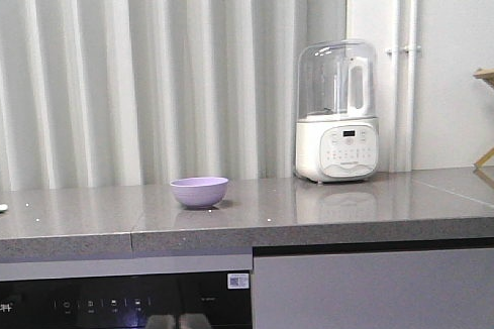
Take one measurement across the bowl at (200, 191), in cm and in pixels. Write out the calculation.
Real size ≈ 11.3 cm
Endpoints: (174, 194), (225, 190)
Size in the image = √((225 - 174)² + (194 - 190)²) = 51 px
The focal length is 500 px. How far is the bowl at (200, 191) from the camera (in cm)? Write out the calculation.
Depth = focal length · real size / size in the image = 500 · 11.3 / 51 = 110.8 cm
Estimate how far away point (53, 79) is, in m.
1.527
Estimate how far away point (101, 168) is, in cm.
158.2
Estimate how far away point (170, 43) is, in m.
1.461
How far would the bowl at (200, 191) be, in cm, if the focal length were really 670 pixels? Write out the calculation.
Depth = focal length · real size / size in the image = 670 · 11.3 / 51 = 148.5 cm
